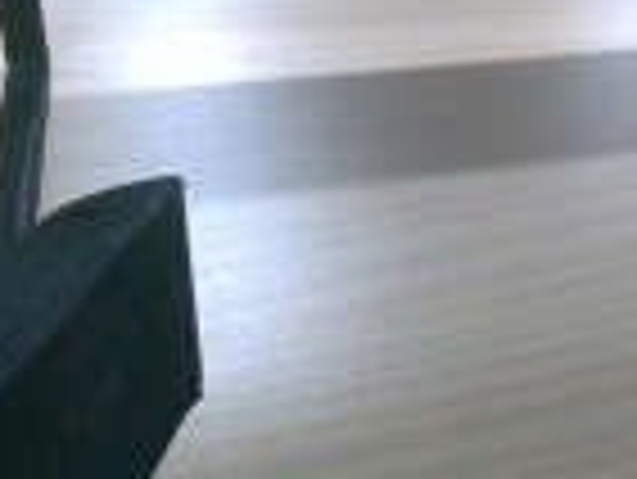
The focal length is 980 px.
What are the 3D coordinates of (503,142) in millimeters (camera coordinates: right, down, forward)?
(43, -23, 226)

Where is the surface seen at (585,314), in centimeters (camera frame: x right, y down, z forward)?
(4.7, 1.3, 16.9)

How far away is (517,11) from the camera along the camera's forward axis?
0.303m

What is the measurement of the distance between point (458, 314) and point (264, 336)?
1.29 inches

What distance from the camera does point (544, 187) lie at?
0.681 feet

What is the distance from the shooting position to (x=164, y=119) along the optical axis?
24.0cm

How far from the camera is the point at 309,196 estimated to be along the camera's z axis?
0.208 meters

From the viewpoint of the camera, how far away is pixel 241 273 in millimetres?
184

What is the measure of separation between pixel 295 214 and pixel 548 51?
114 mm

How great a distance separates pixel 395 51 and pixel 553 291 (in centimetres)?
12.0

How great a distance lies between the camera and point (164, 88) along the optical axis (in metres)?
0.255

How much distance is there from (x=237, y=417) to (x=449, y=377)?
33 millimetres

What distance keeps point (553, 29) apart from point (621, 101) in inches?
2.13

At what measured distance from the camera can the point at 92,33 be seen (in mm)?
289

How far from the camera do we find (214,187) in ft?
0.692

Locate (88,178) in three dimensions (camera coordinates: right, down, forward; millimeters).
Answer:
(-47, -13, 217)

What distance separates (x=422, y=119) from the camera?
0.237 meters
